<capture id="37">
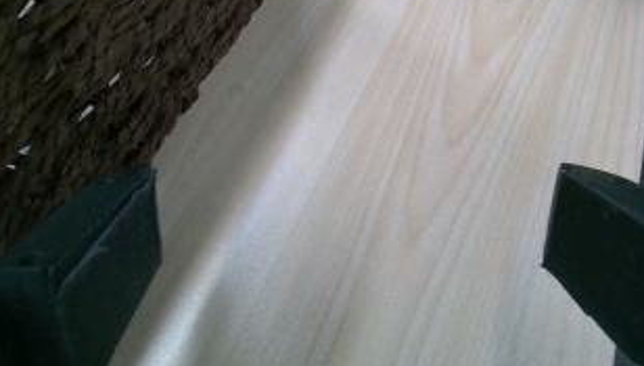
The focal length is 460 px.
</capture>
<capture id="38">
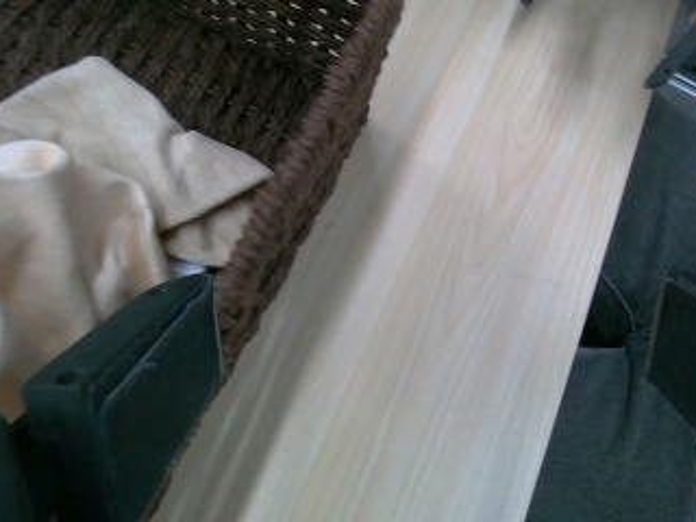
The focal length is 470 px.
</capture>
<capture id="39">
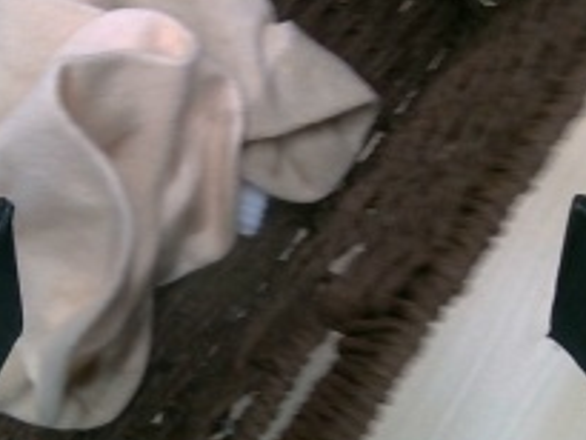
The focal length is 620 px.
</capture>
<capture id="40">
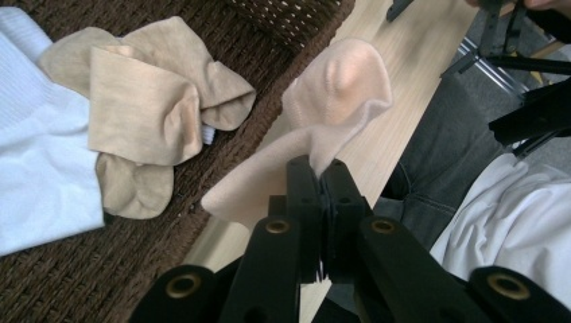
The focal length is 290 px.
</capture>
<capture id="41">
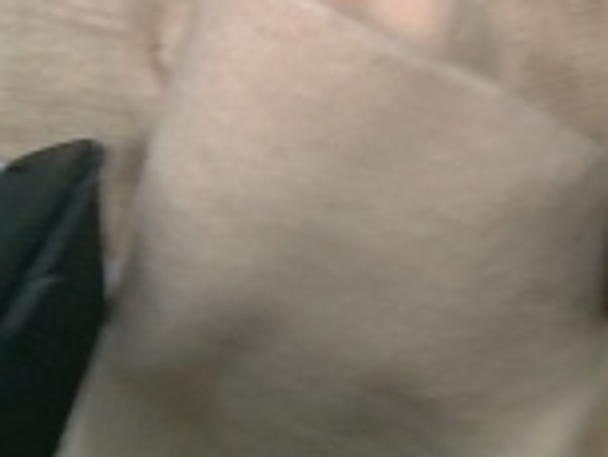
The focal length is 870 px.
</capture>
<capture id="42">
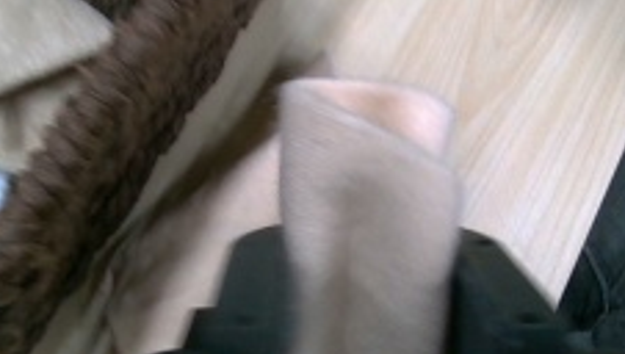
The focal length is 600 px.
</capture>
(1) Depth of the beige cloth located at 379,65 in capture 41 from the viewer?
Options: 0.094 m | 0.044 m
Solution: 0.094 m
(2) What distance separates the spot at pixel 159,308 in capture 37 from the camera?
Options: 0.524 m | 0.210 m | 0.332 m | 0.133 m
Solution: 0.133 m
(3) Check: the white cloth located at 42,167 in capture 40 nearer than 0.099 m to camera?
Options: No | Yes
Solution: No
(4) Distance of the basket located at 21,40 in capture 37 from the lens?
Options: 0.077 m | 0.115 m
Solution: 0.077 m
